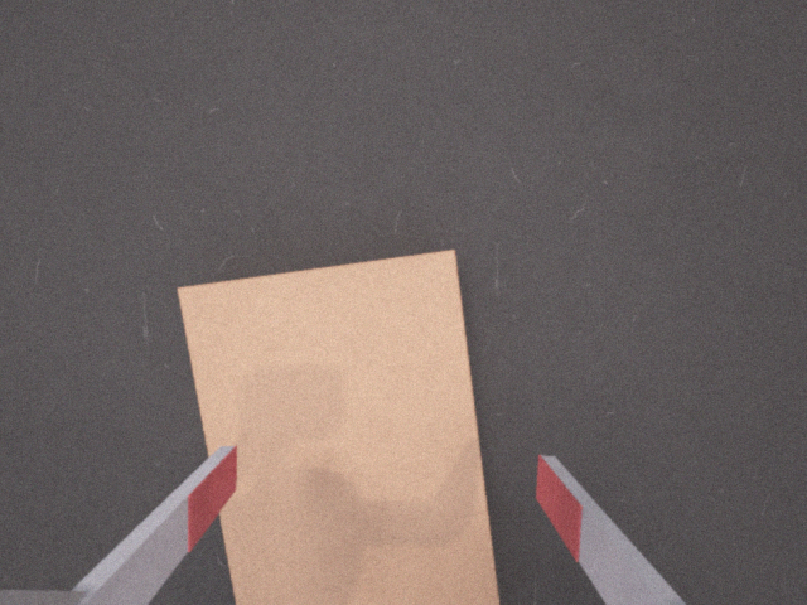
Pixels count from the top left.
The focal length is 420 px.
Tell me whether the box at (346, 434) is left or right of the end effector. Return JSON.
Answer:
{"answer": "left"}
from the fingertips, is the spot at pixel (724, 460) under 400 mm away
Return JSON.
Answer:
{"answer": true}
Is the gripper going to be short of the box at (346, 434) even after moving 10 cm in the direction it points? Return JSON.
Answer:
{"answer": false}
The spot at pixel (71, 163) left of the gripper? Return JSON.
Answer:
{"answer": true}
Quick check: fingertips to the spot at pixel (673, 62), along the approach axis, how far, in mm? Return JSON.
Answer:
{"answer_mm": 91}
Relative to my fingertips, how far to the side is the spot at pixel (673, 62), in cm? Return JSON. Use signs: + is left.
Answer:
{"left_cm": -15.2}
